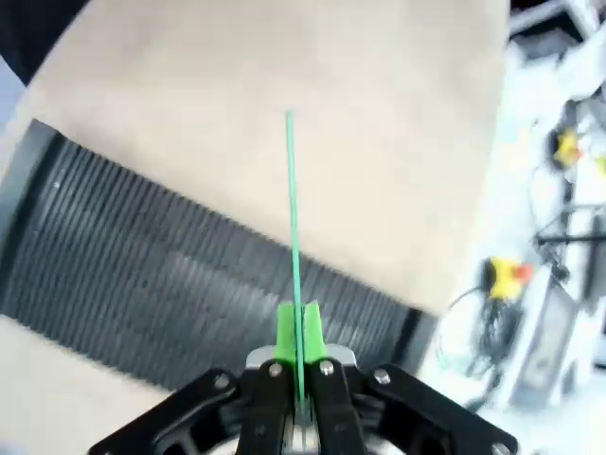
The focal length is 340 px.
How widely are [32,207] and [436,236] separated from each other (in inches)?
18.56

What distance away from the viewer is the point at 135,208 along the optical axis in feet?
0.924

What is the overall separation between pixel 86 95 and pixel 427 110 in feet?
1.396

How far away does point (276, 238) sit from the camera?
1.167 feet

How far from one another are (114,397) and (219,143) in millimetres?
277

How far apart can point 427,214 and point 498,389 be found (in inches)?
22.87

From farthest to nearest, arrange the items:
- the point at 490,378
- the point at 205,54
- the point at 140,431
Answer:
the point at 490,378, the point at 205,54, the point at 140,431

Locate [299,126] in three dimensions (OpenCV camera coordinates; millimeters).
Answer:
(-3, -117, 366)

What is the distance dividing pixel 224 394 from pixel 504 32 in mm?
775

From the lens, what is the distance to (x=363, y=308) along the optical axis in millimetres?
369

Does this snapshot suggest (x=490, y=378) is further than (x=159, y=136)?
Yes

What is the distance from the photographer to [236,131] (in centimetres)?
33.9

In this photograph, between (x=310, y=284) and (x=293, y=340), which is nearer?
(x=293, y=340)

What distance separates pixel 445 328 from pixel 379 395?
0.639 meters

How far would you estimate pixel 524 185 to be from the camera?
766mm

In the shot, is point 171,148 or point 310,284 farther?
point 310,284

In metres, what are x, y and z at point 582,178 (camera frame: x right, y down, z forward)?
(0.926, -0.179, 0.855)

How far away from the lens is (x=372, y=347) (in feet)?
1.224

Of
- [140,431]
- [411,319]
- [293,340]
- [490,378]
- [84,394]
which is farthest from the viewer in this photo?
[490,378]

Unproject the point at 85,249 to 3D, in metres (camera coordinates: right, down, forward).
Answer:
(-0.192, 0.015, 0.263)

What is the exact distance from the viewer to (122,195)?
0.908ft

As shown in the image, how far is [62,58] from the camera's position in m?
0.264

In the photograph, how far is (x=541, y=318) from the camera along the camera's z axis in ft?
2.393
